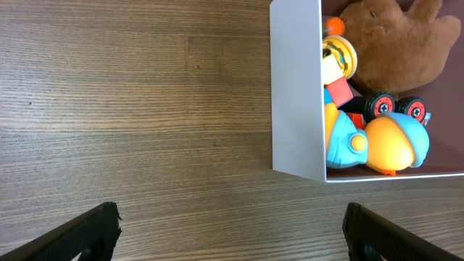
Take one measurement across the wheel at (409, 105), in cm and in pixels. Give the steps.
Real size ~ 3.2 cm
Edge pixels: (398, 100), (426, 113)
Apparent size = sqrt((426 - 398)**2 + (113 - 100)**2) = 31 px
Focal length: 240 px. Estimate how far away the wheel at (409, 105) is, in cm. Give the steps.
Depth = focal length * real size / apparent size = 240 * 3.2 / 31 = 24.8 cm
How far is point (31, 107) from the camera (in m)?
0.21
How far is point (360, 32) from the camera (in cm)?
23.2
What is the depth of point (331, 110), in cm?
20.3
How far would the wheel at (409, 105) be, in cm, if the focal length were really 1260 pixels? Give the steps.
Depth = focal length * real size / apparent size = 1260 * 3.2 / 31 = 130.1 cm
